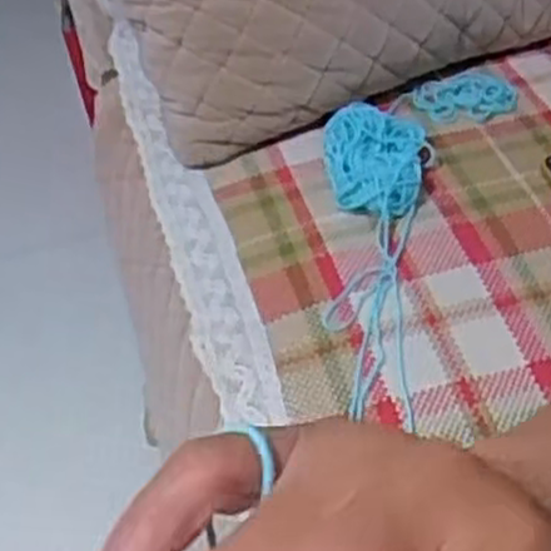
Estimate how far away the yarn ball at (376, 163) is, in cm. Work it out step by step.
Endpoints: (377, 107), (378, 220)
Real size ≈ 9.0 cm
Size in the image = √((378 − 377)² + (220 − 107)²) = 113 px
Focal length ≈ 930 px
Distance = focal length × real size / size in the image = 930 × 9.0 / 113 = 74.1 cm
